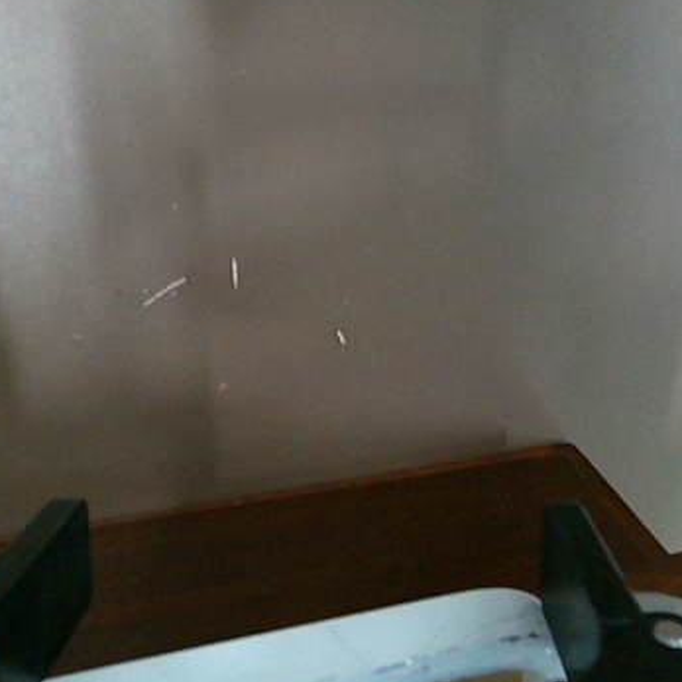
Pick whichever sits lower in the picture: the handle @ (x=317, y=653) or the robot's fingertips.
the handle @ (x=317, y=653)

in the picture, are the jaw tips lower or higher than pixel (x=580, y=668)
higher

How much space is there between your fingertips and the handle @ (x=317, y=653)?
about 0.042m

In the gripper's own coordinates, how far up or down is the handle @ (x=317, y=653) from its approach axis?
down by 0.039m

